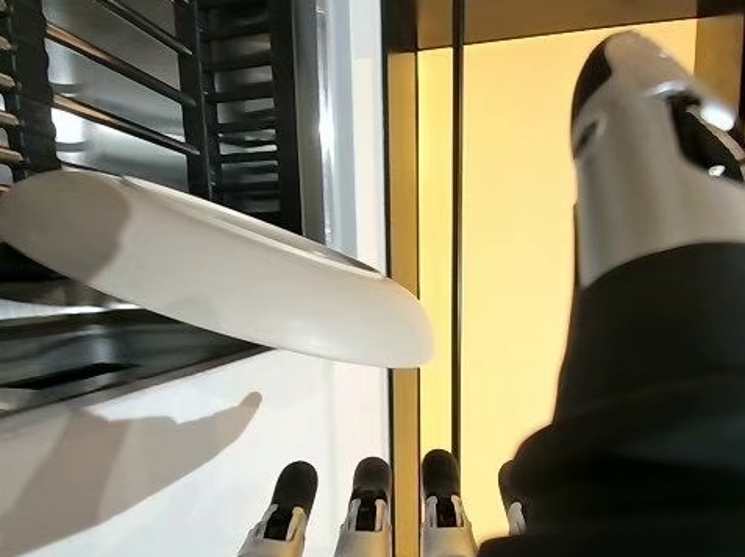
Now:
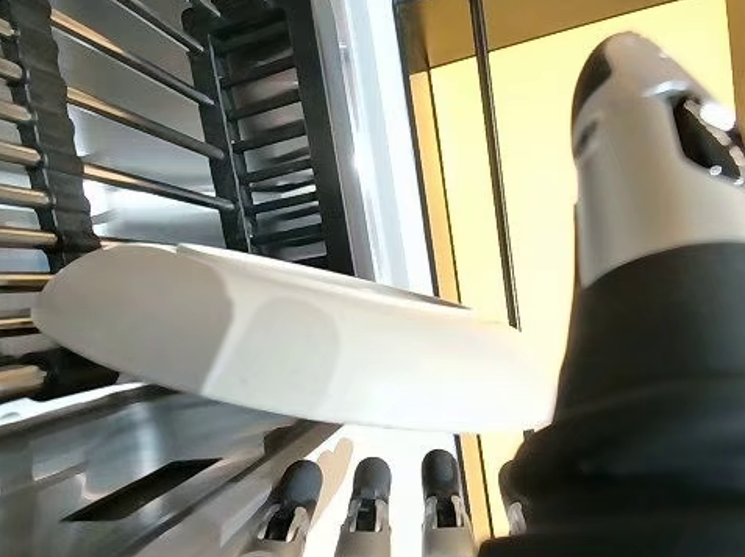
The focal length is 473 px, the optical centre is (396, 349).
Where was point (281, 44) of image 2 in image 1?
[260, 8]
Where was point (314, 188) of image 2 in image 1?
[276, 147]
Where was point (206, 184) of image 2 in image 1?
[178, 129]
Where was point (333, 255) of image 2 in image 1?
[285, 212]
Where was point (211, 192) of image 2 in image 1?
[181, 137]
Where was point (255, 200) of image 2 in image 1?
[222, 150]
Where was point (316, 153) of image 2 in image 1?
[279, 116]
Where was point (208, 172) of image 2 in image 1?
[180, 118]
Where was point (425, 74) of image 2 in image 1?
[412, 54]
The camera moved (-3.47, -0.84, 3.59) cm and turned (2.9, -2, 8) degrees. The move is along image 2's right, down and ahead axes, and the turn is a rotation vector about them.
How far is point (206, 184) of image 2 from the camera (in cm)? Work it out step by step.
In image 1: (178, 129)
Lens distortion: small
Corrected for the turn = (178, 129) rotated by (-2.9, 2, -8) degrees = (176, 191)
Disparity in x = 176 − 206 = -30 px
Pixels from centre = 176 − 396 = -220 px
Depth = (focal length × move right − pixels from centre × move ahead) / disparity = (473 × (-3.47) − (-220) × 3.59) / (-30) = (-1641.31 − (-789.8)) / (-30) = -851.51 / (-30) = 28.4 cm
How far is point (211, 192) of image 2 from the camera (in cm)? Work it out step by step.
In image 1: (181, 137)
Lens distortion: small
Corrected for the turn = (181, 137) rotated by (-2.9, 2, -8) degrees = (180, 198)
Disparity in x = 180 − 211 = -31 px
Pixels from centre = 180 − 396 = -216 px
Depth = (focal length × move right − pixels from centre × move ahead) / disparity = (473 × (-3.47) − (-216) × 3.59) / (-31) = (-1641.31 − (-775.44)) / (-31) = -865.87 / (-31) = 27.9 cm
